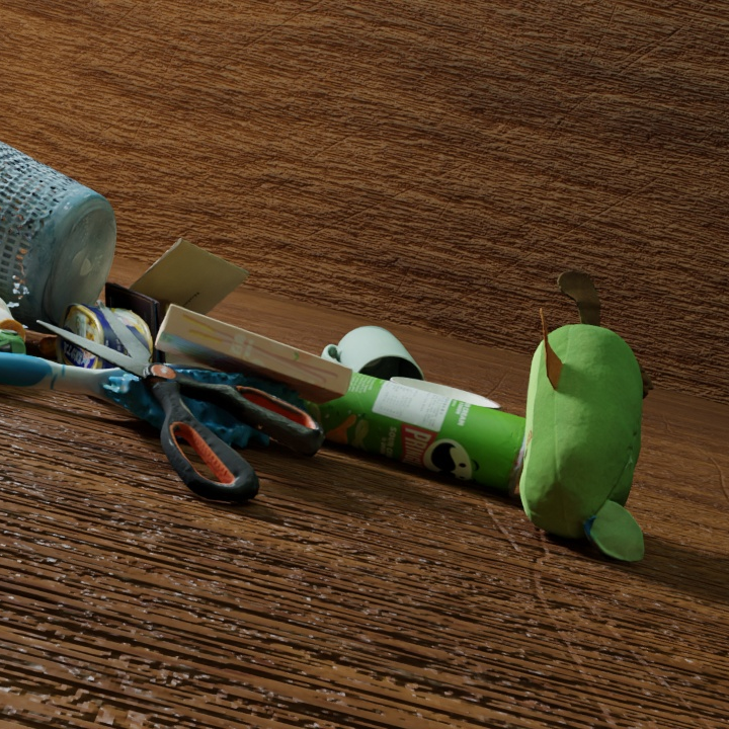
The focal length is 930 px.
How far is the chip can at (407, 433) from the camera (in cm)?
83.8
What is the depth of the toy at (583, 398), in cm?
75.2
